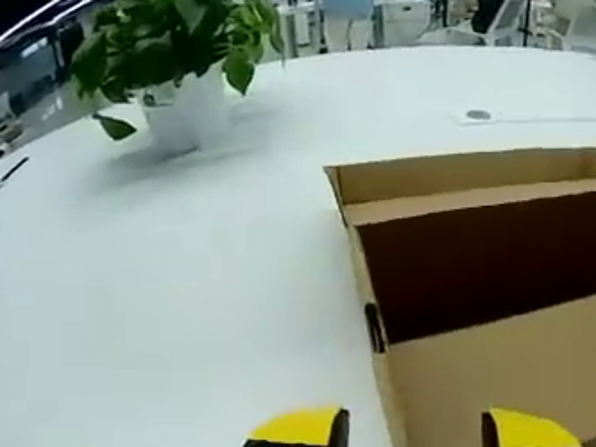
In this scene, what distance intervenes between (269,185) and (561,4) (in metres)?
2.868

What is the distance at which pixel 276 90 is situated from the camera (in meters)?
0.786

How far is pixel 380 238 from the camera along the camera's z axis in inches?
8.73

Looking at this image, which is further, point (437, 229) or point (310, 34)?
point (310, 34)

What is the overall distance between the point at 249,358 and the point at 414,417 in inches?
4.98

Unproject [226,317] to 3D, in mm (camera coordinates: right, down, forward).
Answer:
(-62, 76, 305)

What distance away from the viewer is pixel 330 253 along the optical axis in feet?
1.119

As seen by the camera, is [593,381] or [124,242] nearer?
[593,381]

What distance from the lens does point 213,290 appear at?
0.334 m

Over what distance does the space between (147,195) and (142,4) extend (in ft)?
0.875

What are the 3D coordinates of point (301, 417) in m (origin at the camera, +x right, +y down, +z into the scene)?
(-0.002, 0.054, 0.098)

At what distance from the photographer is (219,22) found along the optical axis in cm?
48.0

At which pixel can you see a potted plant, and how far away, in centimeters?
(176,40), 44.6 centimeters

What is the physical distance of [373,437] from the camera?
200 mm

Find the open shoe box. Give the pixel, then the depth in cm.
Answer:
(561, 308), 22.9 cm

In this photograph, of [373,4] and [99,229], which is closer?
[99,229]

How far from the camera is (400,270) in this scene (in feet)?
0.766

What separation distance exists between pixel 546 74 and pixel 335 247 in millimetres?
756

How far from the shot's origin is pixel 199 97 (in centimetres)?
54.9

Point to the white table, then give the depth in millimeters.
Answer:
(95,308), 349 millimeters
